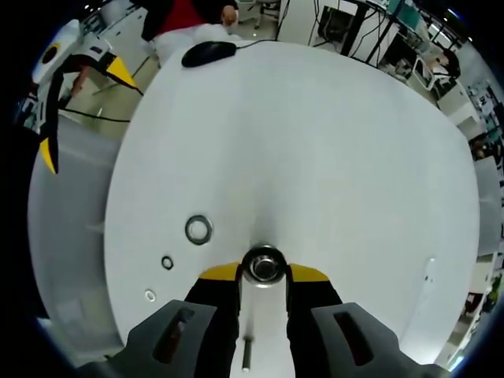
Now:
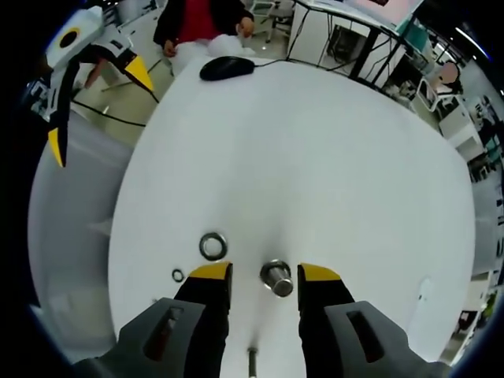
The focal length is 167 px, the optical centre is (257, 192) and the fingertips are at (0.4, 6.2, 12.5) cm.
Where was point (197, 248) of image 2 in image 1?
[183, 232]
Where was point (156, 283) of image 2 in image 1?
[149, 273]
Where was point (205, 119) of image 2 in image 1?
[189, 104]
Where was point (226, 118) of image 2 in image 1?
[210, 101]
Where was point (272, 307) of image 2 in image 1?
[263, 295]
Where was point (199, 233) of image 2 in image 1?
[185, 217]
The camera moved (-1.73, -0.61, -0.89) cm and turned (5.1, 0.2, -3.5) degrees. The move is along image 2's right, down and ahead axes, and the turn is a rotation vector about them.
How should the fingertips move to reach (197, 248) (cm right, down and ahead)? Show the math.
In image 1: (183, 232)
Lens distortion: small
With the camera's turn undone = (183, 232) rotated by (-5.1, -0.2, 3.5) degrees = (178, 243)
Shift in x = 178 − 197 = -19 px
Pixels from centre = 178 − 257 = -79 px
Depth = (focal length × move right − pixels from centre × move ahead) ÷ shift = (167 × (-1.73) − (-79) × (-0.89)) ÷ (-19) = (-288.91 − 70.31) ÷ (-19) = -359.22 ÷ (-19) = 18.9 cm
Right of the camera ≈ -7.4 cm
Down from the camera ≈ 6.9 cm
From the fingertips = (right, down, depth) − fingertips = (-7.4, 6.9, 18.9) − (0.4, 6.2, 12.5) = (-7.8, 0.7, 6.4) cm
Between the fingers? no
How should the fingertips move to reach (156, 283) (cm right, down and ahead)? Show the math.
In image 1: (149, 273)
Lens distortion: too large to triangulate
Estimated depth ≈ 16.9 cm
Right of the camera ≈ -13.5 cm
Down from the camera ≈ 12.2 cm
From the fingertips = (right, down, depth) − fingertips = (-13.5, 12.2, 16.9) − (0.4, 6.2, 12.5) = (-13.9, 6.0, 4.4) cm
Between the fingers? no
